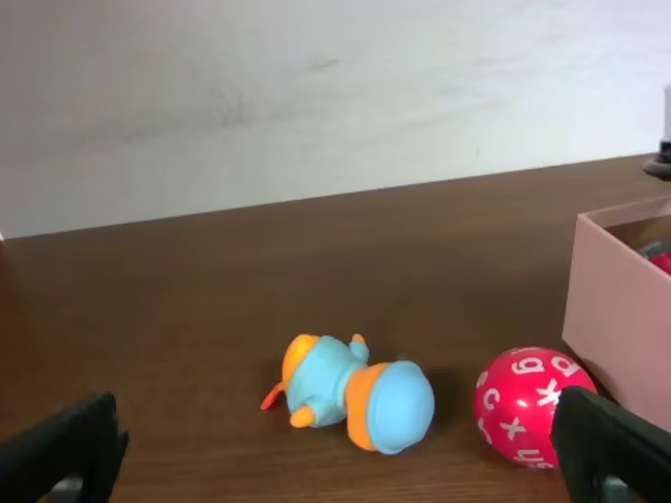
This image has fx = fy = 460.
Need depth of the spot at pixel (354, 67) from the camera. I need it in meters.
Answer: 0.548 m
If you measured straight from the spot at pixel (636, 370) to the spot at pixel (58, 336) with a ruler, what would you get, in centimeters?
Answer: 47.7 cm
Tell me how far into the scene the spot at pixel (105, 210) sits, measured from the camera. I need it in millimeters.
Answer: 651 mm
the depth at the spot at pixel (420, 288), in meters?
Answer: 0.407 m
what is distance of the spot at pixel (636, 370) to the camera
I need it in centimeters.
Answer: 25.2 cm
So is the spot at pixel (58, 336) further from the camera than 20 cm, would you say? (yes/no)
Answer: yes
